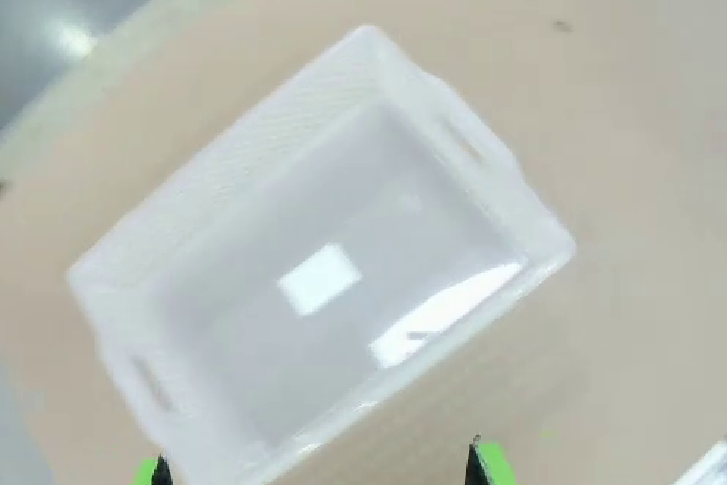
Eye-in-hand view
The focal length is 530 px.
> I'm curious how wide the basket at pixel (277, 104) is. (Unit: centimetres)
approximately 21.4 cm
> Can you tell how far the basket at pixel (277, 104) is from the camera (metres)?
approximately 0.351 m
